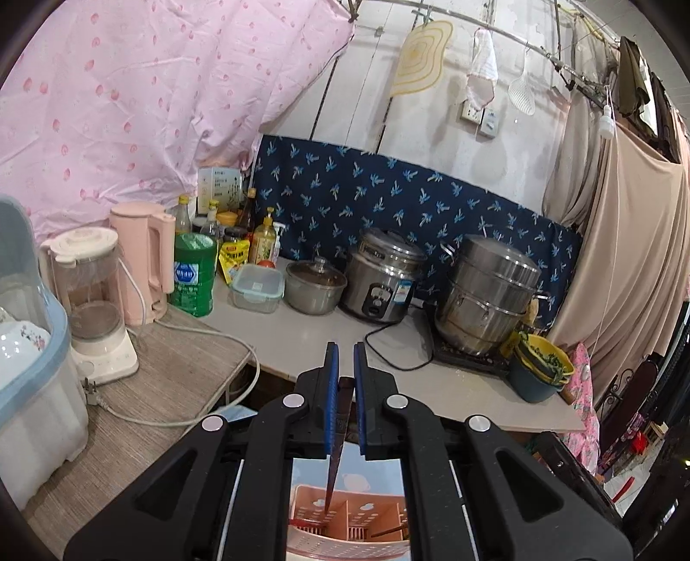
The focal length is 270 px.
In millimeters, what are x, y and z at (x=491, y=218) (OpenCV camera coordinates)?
(563, -238, 897)

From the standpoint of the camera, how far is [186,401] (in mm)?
336

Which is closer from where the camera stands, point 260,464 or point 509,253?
point 260,464

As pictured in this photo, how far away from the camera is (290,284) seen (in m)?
0.759

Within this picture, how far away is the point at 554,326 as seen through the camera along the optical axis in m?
0.850

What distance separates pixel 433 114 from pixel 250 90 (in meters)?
0.718

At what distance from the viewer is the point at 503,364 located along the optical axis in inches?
28.00

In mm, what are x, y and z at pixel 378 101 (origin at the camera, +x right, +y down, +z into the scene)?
(134, -742, 918)

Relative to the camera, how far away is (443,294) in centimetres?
77.0

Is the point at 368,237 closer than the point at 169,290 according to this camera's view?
No

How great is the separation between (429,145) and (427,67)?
35.3cm

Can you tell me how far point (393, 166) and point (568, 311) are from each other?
93.3 cm

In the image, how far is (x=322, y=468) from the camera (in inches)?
14.46

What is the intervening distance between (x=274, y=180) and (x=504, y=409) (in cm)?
113.7

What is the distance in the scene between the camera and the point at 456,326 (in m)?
0.707

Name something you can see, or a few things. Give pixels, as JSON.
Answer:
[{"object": "pink utensil holder", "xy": [345, 518]}, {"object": "dark chopstick", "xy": [335, 449]}, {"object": "white cord", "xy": [171, 424]}]

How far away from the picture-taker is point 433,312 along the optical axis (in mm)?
934

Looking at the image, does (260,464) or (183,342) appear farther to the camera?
(183,342)
